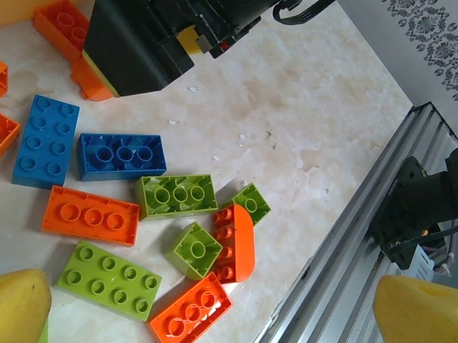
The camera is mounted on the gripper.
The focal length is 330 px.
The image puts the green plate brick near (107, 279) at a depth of 21.5 centimeters.
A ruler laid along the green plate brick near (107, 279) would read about 6.3 centimeters.
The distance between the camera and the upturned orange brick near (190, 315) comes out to 24.6 centimeters.
